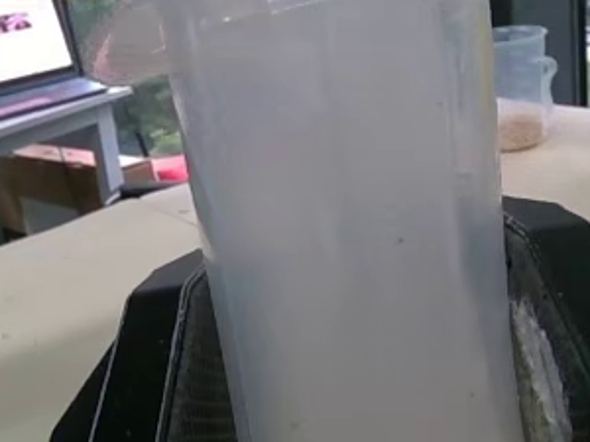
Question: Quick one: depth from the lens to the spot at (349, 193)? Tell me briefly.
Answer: Its depth is about 0.075 metres.

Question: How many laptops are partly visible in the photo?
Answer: One laptop is partly visible.

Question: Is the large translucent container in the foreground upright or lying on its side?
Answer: The large translucent container is upright.

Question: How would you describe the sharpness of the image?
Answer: Somewhat soft and slightly blurred.

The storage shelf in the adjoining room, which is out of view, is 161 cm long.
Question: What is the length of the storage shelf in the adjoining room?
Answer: The storage shelf in the adjoining room is 161 cm long.

